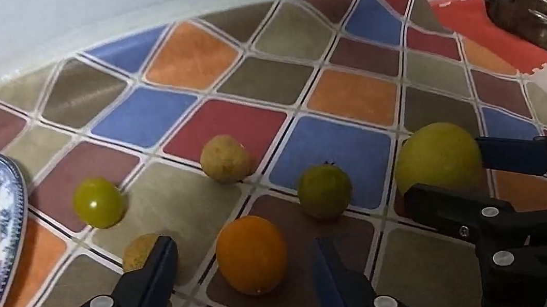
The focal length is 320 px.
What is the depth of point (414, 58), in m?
0.283
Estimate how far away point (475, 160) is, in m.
0.130
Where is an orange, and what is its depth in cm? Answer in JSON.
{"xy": [250, 250], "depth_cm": 12.6}
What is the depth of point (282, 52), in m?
0.294
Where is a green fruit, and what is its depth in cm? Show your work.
Location: (325, 187)
Edge pixels: (297, 192), (352, 192)
Apparent size = 352 - 297 = 55 px
True size ≈ 2.8 cm
Distance from the camera = focal length × true size / apparent size = 320 × 2.8 / 55 = 16.3 cm
